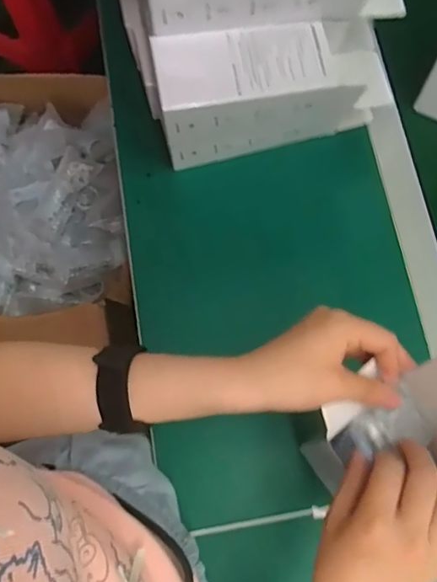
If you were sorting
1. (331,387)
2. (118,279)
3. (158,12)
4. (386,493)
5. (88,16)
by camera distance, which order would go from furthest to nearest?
(88,16)
(118,279)
(158,12)
(331,387)
(386,493)

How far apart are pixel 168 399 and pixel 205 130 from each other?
11.61 inches

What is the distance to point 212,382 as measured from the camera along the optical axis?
1.099ft

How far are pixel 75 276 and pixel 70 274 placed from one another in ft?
0.037

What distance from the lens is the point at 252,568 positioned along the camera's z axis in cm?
46.2

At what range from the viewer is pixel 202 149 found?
0.576 meters

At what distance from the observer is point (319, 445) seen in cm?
49.1

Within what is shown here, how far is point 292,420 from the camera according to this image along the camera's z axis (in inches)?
20.79

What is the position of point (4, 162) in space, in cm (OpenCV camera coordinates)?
(-47.2, -28.1, 119.1)

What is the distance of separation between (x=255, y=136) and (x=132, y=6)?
0.659 feet

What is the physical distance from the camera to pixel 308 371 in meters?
0.323

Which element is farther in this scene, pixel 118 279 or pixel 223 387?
pixel 118 279

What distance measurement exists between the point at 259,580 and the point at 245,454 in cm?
11.7

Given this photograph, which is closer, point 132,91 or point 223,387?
point 223,387

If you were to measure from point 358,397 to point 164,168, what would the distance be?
38.5 centimetres

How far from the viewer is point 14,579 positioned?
190 millimetres

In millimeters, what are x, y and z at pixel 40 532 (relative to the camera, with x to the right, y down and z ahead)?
(-73, 100, 209)

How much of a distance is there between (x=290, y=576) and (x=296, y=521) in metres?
0.048

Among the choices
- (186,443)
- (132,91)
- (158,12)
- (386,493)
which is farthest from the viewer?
(132,91)

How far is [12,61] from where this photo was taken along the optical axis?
1.459 m

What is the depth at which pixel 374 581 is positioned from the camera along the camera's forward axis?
0.914 ft

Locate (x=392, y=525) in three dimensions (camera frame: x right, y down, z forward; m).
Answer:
(0.100, 0.134, 0.283)

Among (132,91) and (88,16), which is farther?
(88,16)
